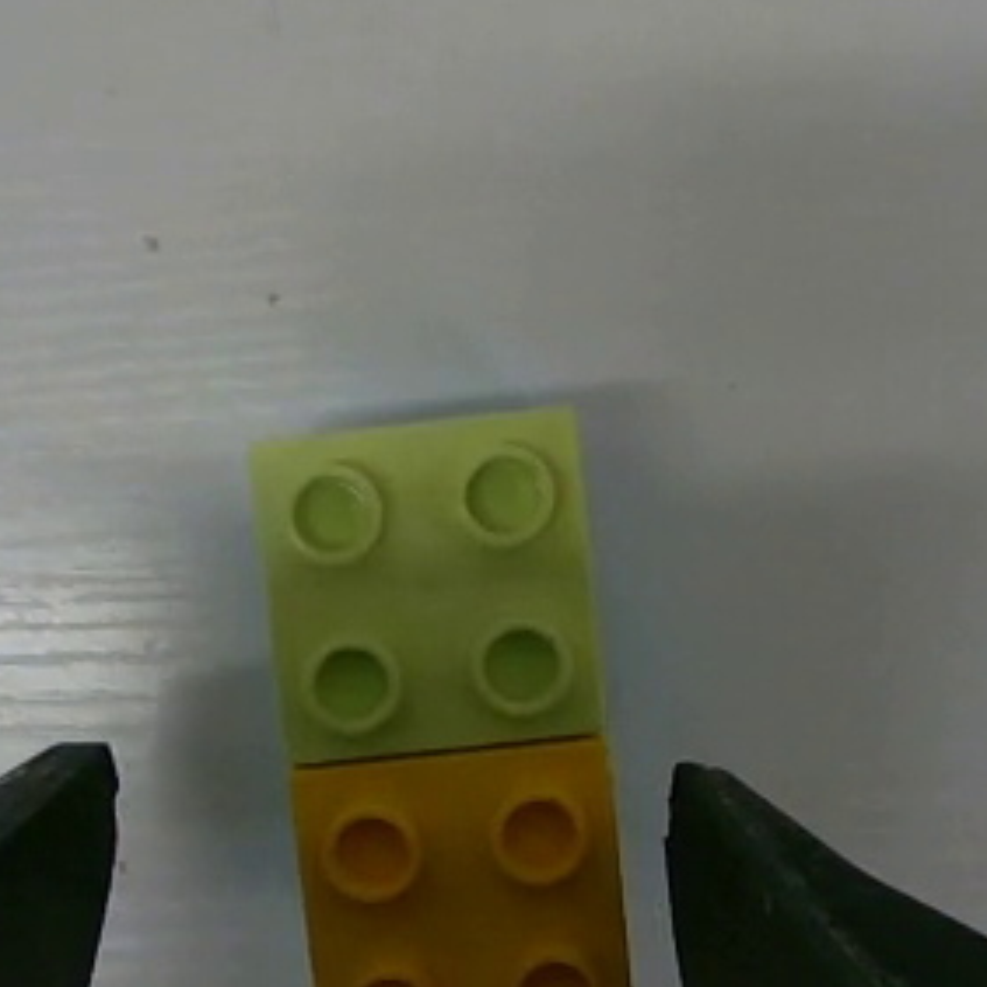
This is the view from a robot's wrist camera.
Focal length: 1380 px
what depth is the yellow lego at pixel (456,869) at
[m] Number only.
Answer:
0.134
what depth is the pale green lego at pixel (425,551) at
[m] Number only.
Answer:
0.132
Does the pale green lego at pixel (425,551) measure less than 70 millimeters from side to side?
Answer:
Yes
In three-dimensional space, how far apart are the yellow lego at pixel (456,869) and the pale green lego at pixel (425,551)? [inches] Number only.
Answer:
1.2
